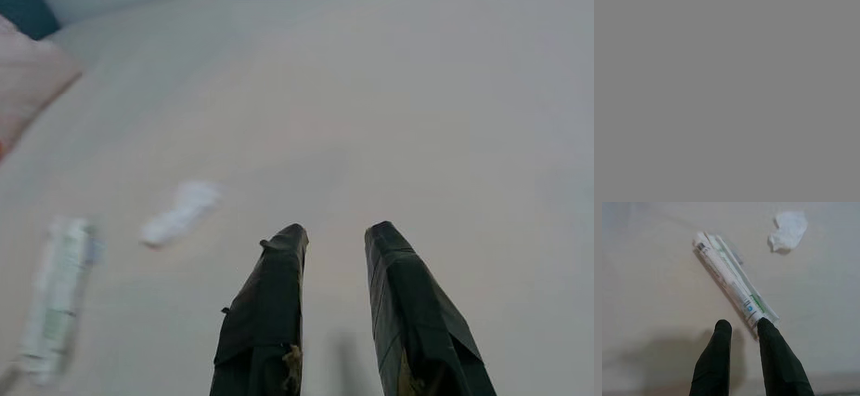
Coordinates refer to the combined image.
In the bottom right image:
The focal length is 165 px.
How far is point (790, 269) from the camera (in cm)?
18.2
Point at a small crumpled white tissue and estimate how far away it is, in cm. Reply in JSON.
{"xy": [788, 231], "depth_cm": 19.9}
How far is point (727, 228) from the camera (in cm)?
20.4
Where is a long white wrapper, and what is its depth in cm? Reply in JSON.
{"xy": [733, 287], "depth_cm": 16.7}
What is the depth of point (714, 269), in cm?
17.7
